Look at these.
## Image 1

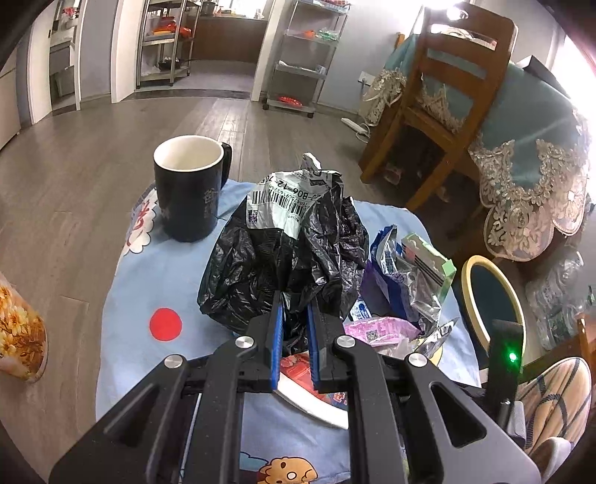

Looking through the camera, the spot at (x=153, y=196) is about 299 millimetres away.
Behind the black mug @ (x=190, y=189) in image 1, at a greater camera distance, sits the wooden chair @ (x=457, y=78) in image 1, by 210 millimetres.
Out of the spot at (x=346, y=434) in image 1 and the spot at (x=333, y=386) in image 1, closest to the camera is the spot at (x=333, y=386) in image 1.
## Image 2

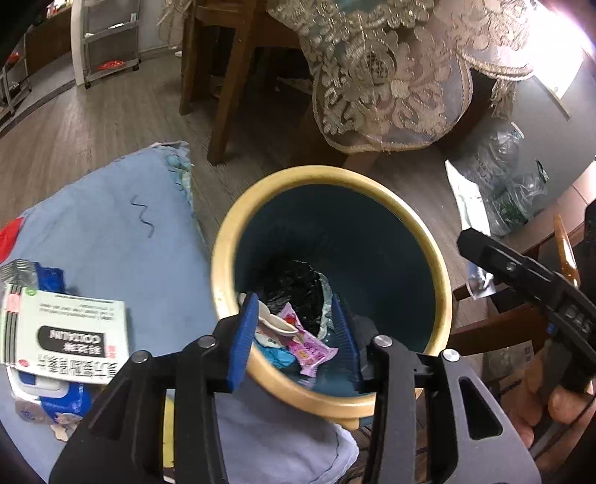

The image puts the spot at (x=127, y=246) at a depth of 176 millimetres.
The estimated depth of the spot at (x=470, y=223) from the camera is 115 millimetres.
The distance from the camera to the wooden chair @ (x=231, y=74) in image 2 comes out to 356 millimetres.
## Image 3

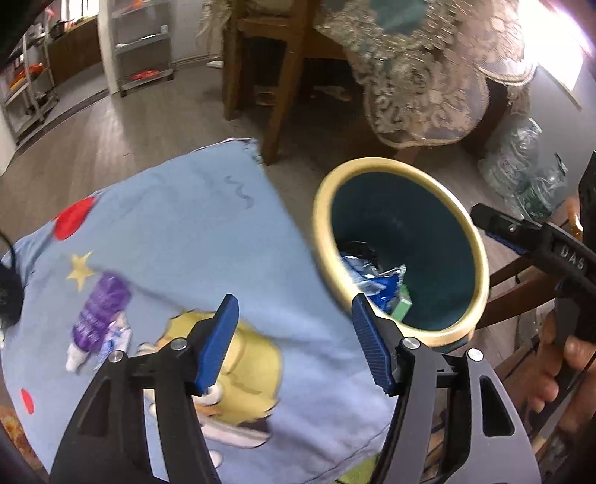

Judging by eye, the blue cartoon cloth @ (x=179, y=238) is 222 millimetres from the camera.
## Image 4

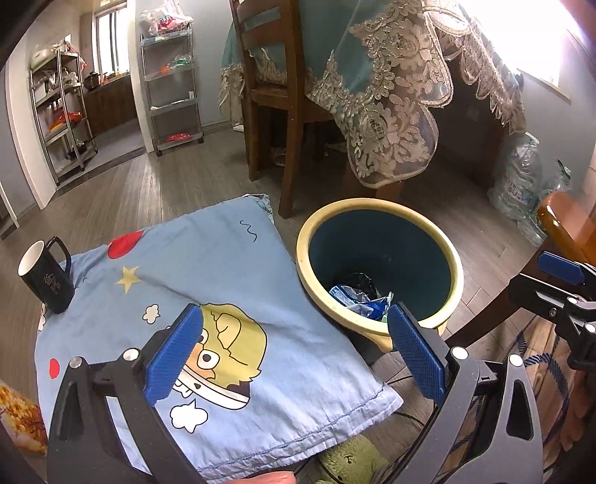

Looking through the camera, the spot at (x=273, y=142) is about 1028 millimetres away.
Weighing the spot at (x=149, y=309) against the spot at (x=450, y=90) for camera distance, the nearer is the spot at (x=450, y=90).
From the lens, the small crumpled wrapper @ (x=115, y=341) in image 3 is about 154 millimetres away.
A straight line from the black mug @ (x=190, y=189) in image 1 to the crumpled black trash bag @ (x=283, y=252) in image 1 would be 153 millimetres long.
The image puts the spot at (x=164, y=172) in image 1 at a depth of 192 millimetres.
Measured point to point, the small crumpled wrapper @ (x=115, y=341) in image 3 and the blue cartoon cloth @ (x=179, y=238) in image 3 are 129 millimetres apart.
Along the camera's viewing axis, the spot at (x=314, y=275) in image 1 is 107 millimetres out.
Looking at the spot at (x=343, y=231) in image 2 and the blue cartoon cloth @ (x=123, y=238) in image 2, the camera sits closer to the blue cartoon cloth @ (x=123, y=238) in image 2.
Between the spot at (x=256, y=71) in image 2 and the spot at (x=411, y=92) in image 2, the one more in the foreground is the spot at (x=411, y=92) in image 2.
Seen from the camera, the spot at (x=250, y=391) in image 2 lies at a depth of 149 millimetres.
